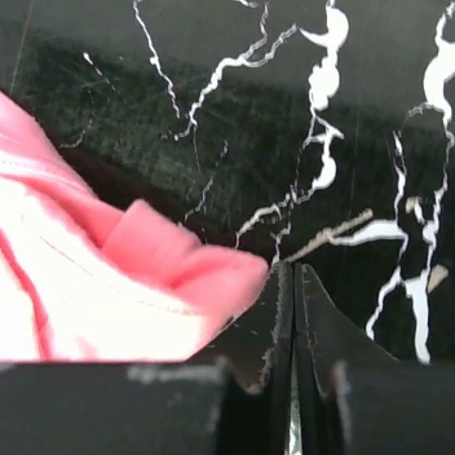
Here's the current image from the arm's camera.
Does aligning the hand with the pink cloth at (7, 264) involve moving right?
nope
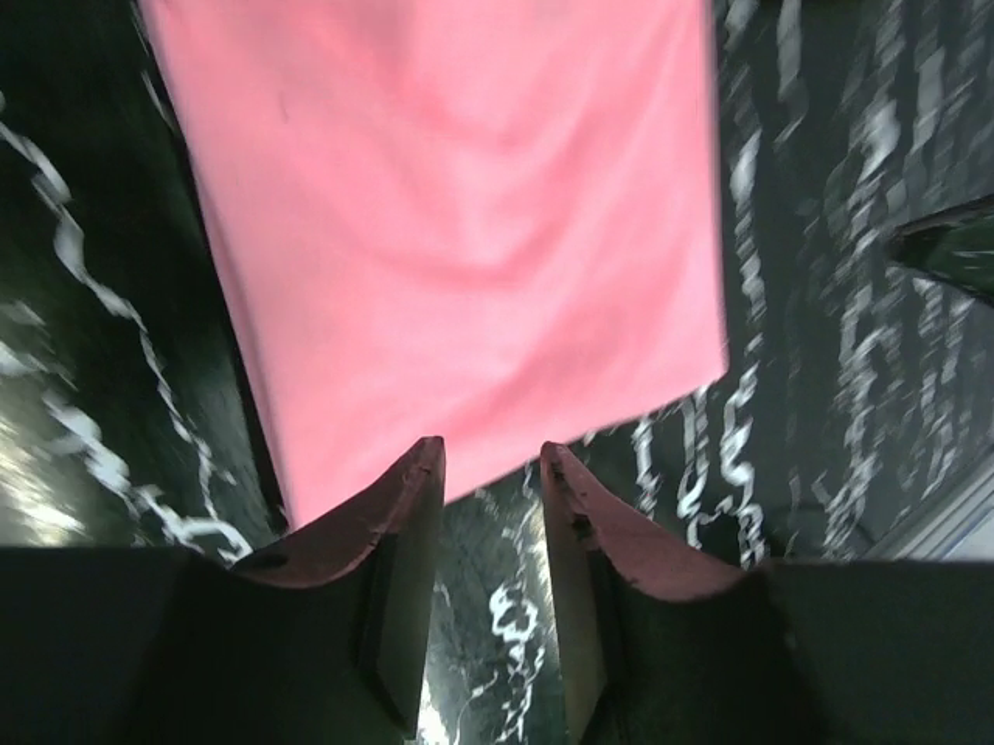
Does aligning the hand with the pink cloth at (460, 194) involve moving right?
nope
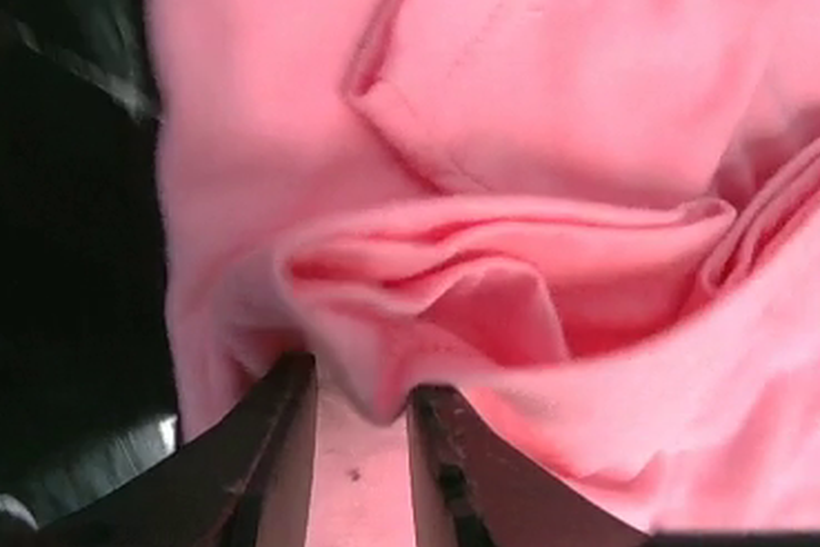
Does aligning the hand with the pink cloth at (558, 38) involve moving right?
yep
